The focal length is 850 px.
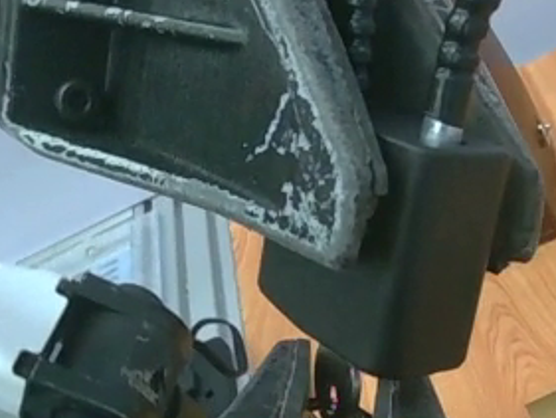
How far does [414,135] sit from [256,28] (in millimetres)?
27

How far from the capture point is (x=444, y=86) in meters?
0.10

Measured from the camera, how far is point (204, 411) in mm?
501

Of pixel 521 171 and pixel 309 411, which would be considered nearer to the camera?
pixel 521 171

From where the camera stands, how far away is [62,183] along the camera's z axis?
764mm

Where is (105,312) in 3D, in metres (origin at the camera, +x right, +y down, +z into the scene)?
(-0.087, 0.054, 0.447)

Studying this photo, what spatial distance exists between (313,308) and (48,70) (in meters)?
0.07

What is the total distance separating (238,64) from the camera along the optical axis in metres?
0.12

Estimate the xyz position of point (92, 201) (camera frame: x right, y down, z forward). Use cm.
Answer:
(-16.1, -0.6, 77.7)

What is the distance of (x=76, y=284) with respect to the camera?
1.472 feet

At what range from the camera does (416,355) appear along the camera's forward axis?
0.10 m

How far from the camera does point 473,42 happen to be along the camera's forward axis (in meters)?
0.10

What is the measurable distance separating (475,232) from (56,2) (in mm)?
79

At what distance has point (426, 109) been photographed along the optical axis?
10.5cm

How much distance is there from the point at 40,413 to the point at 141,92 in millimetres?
329

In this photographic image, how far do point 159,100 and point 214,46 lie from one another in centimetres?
1.9

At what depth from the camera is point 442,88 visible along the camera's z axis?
103mm

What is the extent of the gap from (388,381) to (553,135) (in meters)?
0.52

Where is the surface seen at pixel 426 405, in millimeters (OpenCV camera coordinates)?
(20, 26, 109)
